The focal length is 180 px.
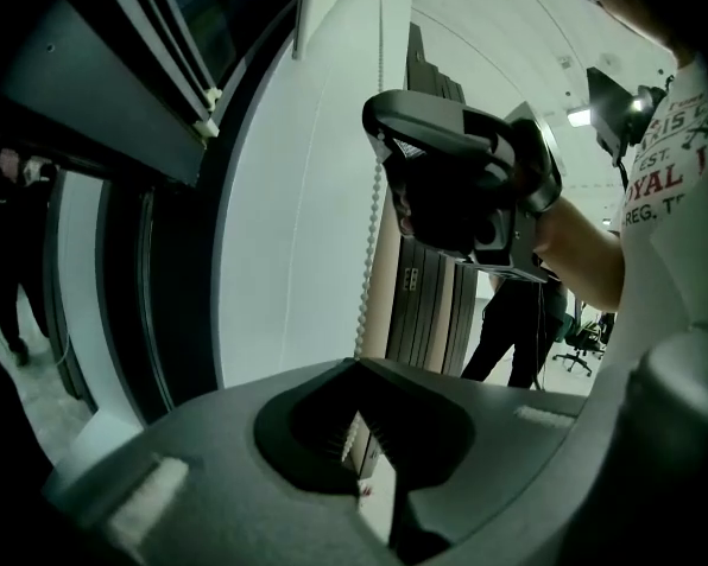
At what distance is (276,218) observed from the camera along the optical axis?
241 mm

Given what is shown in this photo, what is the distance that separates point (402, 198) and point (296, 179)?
0.185 metres

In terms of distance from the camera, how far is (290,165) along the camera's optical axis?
230 mm

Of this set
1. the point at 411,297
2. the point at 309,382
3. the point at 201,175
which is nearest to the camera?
the point at 309,382

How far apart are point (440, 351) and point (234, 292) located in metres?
0.613

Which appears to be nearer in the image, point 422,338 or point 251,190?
point 251,190

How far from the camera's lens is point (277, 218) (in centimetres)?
24.1

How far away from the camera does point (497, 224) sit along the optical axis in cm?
10.5

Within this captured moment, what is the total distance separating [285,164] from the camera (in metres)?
0.227

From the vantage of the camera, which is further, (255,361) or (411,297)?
(411,297)

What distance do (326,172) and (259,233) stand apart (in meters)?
0.139

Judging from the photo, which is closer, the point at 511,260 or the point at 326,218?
the point at 511,260

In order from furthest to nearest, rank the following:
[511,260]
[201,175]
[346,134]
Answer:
[346,134], [201,175], [511,260]

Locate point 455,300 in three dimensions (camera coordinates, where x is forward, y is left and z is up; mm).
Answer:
(559, -343, -63)

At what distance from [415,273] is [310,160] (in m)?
0.320

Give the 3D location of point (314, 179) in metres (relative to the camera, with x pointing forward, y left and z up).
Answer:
(0.247, 0.061, 0.159)

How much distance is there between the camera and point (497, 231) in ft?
0.348

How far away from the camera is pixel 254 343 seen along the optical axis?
26.6cm

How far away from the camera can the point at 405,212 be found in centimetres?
13.9

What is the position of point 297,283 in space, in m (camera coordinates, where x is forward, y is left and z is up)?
(0.273, 0.088, 0.000)

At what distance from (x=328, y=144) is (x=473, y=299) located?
686mm

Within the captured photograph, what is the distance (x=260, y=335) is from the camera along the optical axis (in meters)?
0.267

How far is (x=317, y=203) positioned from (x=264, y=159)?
10.8 cm
